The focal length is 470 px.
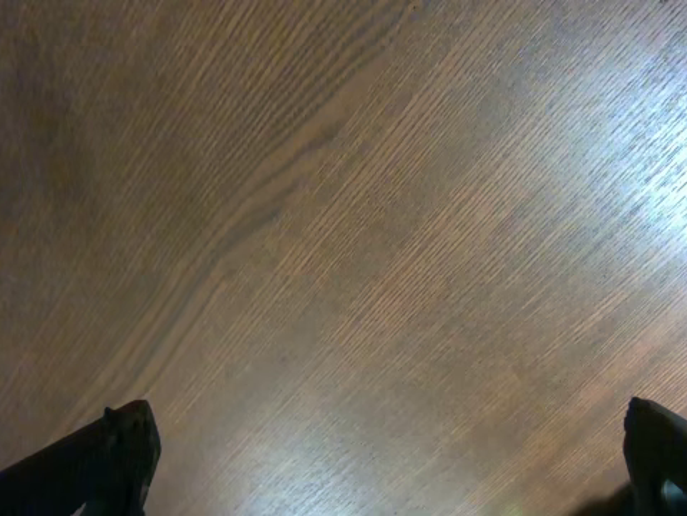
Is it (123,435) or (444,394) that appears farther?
(444,394)

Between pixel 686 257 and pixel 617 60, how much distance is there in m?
0.120

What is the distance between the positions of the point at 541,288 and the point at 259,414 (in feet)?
0.628

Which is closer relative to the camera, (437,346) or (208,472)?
(437,346)

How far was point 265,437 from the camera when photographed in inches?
12.17

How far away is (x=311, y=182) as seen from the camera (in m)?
0.243

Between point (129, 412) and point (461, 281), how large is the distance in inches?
7.93

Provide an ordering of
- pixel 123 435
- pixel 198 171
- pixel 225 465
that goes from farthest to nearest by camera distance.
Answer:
pixel 225 465 → pixel 198 171 → pixel 123 435

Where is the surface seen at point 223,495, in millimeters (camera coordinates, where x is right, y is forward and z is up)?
(-82, 330, -165)

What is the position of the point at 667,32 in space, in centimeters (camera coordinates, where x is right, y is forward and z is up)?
(15.5, 20.7, 10.8)

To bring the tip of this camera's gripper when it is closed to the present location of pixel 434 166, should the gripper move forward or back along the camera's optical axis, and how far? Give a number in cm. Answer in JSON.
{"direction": "forward", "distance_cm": 14.2}

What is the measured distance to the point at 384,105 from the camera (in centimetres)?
22.7

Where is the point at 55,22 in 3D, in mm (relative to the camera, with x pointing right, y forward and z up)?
(-130, 220, 107)

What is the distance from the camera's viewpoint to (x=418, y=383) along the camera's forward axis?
0.948ft

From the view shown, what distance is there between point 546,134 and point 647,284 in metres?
0.113

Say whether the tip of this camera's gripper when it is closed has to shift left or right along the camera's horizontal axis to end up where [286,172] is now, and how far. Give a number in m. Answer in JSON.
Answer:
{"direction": "left", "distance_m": 0.036}

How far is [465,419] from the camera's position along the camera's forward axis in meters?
0.299

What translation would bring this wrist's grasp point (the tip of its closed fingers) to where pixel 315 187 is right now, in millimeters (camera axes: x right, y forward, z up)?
(-22, 149, 71)

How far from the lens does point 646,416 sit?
80 mm

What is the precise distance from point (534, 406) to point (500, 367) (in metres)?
0.040

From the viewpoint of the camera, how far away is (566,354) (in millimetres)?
277

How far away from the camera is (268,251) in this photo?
0.259 meters

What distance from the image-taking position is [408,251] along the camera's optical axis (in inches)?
10.06

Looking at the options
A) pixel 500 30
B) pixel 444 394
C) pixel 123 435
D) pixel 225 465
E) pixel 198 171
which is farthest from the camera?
pixel 225 465

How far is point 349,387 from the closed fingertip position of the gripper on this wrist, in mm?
203

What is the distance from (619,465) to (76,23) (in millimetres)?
414

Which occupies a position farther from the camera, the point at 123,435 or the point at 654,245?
the point at 654,245
